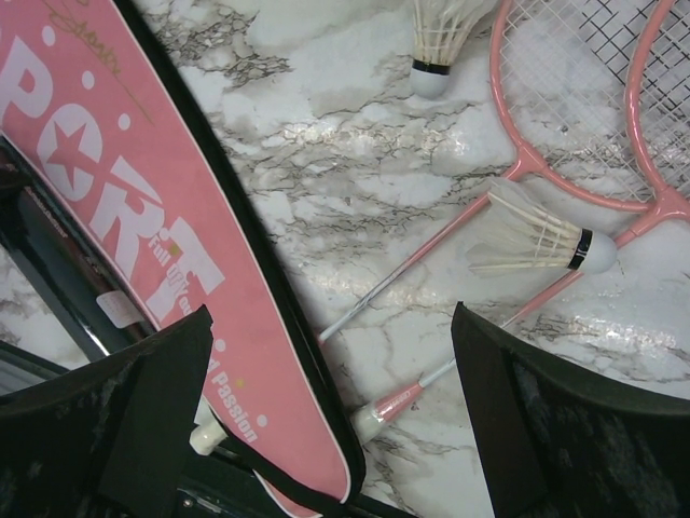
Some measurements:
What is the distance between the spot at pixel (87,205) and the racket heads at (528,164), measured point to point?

Around 17.3 in

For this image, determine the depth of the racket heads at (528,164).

Around 11.0 in

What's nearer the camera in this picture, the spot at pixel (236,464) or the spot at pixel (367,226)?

The spot at pixel (367,226)

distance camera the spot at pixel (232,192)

Around 15.1 in

